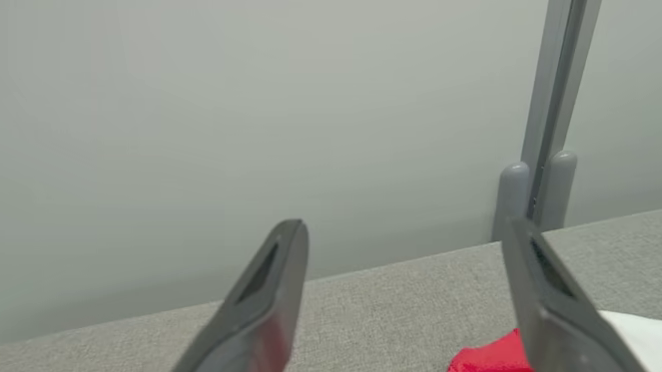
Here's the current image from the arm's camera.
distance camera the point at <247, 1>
42.0 centimeters
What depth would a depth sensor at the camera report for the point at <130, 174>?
51.2 centimeters
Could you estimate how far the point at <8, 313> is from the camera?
60.0 centimeters
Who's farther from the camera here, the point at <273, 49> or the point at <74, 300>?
the point at <74, 300>
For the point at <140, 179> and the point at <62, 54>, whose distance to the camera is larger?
the point at <140, 179>
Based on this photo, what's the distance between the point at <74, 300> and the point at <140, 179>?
18.9 centimeters
